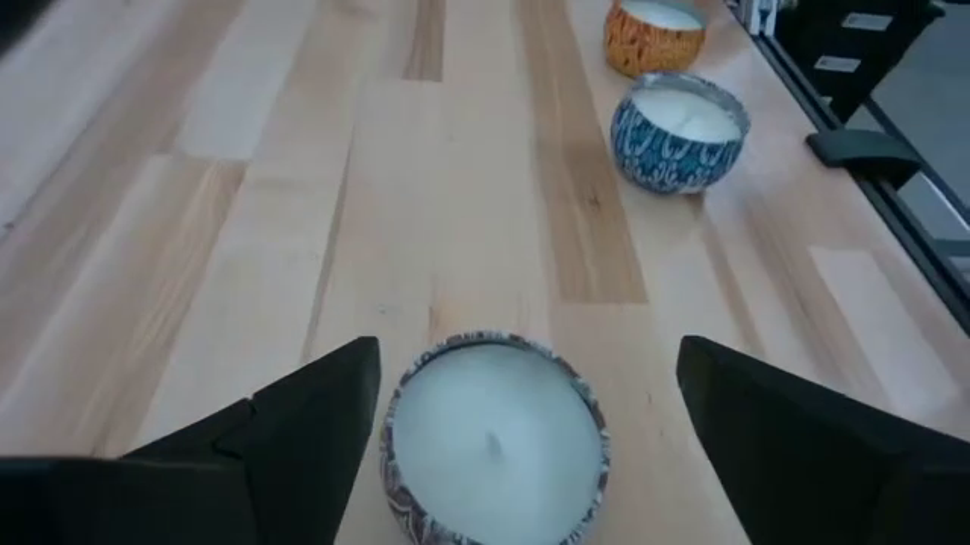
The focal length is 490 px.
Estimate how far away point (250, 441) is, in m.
0.062
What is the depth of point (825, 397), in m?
0.075
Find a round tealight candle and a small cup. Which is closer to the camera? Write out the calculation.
Round tealight candle: at (678, 111), depth ≈ 22.6 cm
Small cup: at (655, 29), depth ≈ 27.6 cm
Depths: 22.6 < 27.6
Answer: round tealight candle
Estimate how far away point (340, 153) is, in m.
0.231
